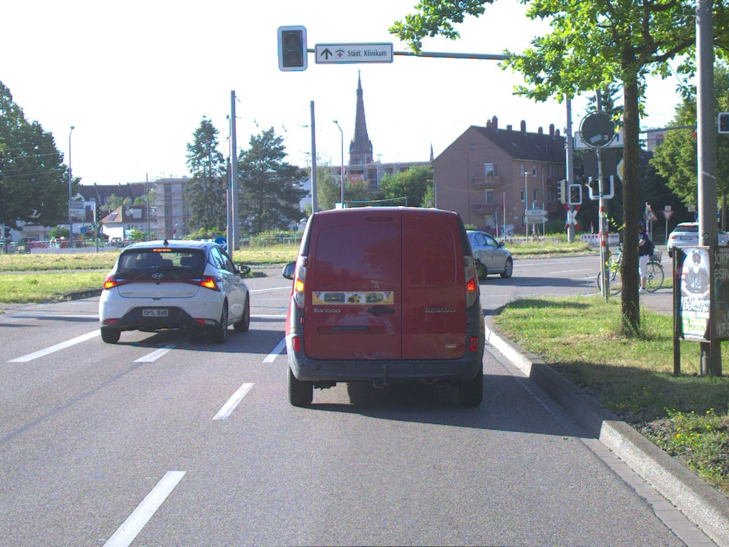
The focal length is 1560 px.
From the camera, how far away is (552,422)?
12891 mm

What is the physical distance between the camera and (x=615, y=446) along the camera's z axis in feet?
37.7

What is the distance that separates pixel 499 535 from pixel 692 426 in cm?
330

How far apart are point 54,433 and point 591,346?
8.31 m

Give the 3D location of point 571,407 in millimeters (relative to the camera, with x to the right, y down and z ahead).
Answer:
(1857, 1192, 13981)

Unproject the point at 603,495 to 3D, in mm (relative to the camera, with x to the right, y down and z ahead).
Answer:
(1446, 1337, 9437)

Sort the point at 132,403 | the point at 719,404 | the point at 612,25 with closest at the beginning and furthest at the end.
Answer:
the point at 719,404 < the point at 132,403 < the point at 612,25

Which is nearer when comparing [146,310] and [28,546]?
[28,546]

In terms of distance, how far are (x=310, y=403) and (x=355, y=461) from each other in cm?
286

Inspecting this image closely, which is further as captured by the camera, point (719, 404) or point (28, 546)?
point (719, 404)

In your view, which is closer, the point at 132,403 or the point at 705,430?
the point at 705,430

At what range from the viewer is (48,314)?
2915 centimetres

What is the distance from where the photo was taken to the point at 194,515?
28.3 feet

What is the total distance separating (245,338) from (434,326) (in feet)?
34.0

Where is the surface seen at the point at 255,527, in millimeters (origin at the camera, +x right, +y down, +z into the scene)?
(-575, 1334, 8284)

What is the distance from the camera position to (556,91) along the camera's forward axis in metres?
20.7

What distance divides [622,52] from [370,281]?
7112mm

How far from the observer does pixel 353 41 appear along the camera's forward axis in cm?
3491

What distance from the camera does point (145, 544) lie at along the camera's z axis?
7821 mm

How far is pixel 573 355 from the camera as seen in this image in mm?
17394

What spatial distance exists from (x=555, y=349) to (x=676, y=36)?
13.2 ft

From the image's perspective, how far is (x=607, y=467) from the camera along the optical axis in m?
10.5

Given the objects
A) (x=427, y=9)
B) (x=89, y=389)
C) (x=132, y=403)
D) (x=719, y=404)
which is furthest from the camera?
(x=427, y=9)
